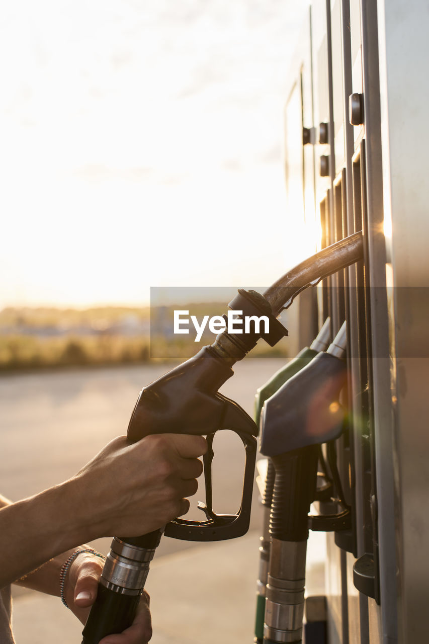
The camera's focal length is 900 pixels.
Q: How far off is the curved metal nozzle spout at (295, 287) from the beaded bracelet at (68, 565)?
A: 48.6 centimetres
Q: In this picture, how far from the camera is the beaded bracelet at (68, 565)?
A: 109.3 centimetres
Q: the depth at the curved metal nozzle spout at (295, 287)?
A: 84.2 centimetres
